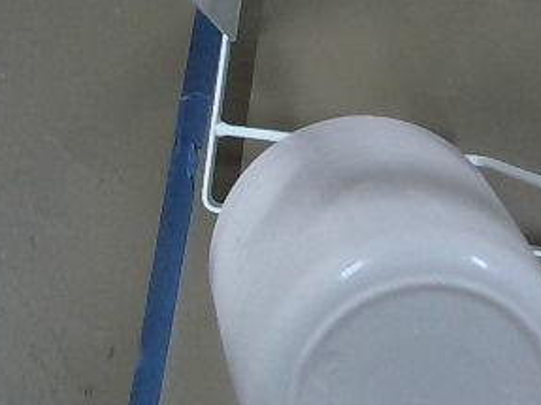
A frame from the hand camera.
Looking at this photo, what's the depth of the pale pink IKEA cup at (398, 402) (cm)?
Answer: 14.2
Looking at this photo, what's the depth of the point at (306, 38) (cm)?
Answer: 29.1
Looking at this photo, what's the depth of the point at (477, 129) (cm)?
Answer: 29.3
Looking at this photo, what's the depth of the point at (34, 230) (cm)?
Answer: 30.1
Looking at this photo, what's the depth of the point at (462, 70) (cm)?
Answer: 29.1
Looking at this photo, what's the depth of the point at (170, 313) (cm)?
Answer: 30.3
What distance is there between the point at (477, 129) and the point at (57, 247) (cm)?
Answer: 14.7
